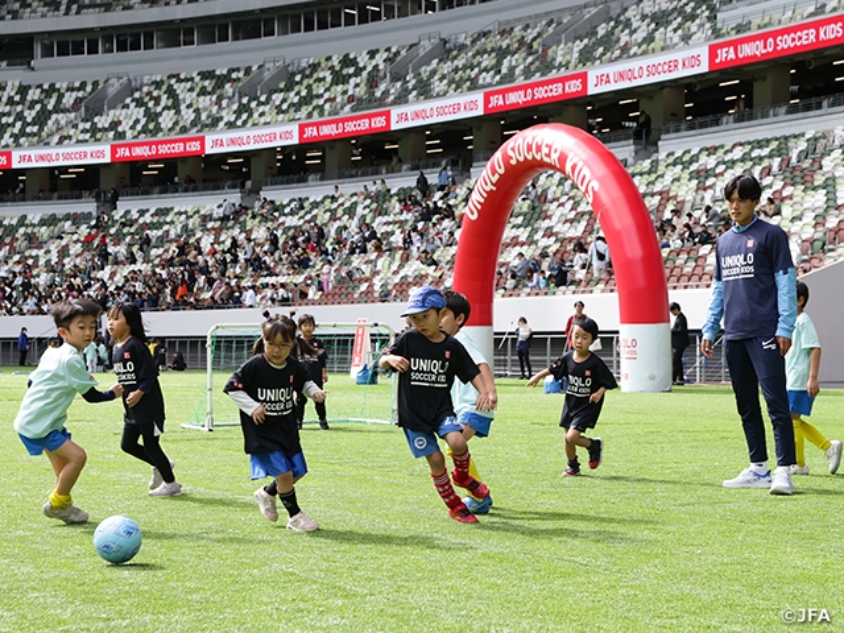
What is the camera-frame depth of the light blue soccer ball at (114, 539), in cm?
540.2
